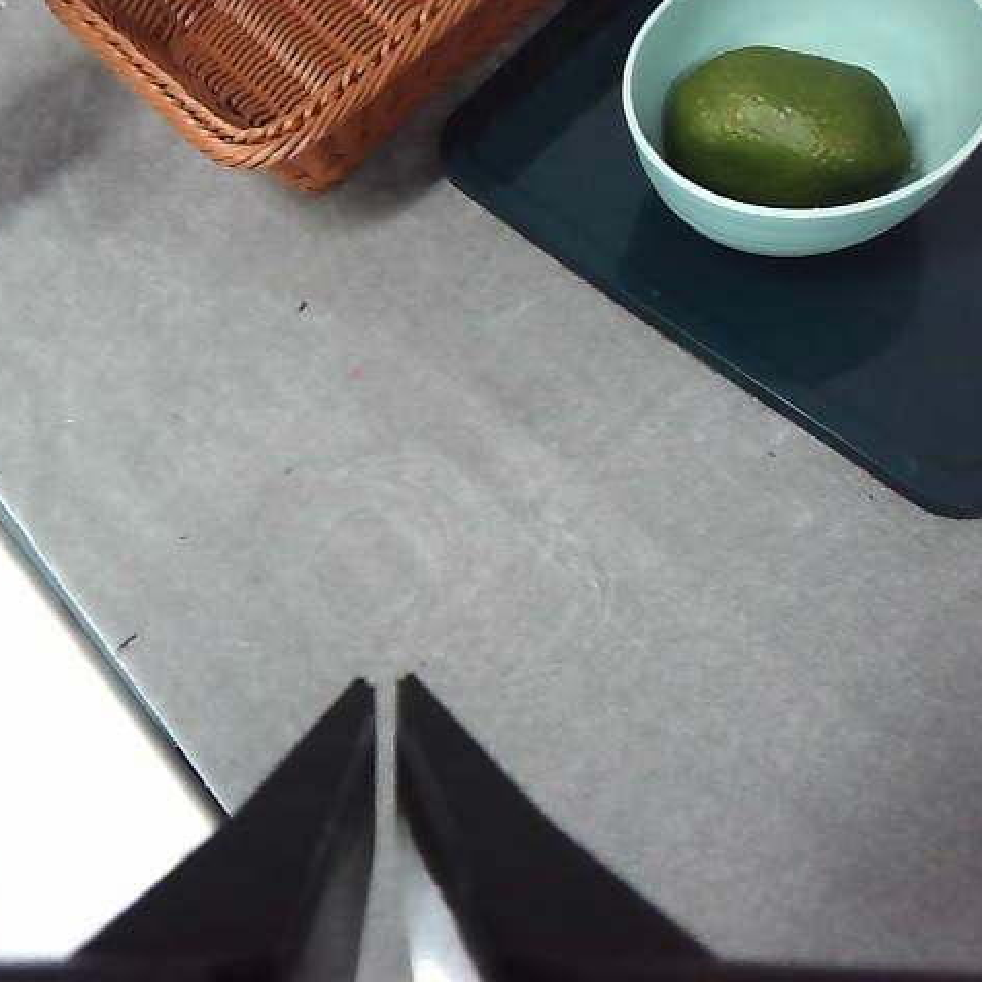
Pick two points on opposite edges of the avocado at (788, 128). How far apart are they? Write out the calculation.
True span ~ 8.4 cm
Opposite edges: (665, 108), (910, 149)
Apparent span = sqrt((910 - 665)**2 + (149 - 108)**2) = 248 px
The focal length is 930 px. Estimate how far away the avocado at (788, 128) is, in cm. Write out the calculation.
Distance from the camera = focal length * true span / apparent span = 930 * 8.4 / 248 = 31.5 cm
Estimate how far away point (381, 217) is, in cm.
41.1
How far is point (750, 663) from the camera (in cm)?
30.5
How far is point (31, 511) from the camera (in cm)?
39.8
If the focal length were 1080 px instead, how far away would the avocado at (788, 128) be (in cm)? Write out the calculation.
Distance from the camera = focal length * true span / apparent span = 1080 * 8.4 / 248 = 36.6 cm
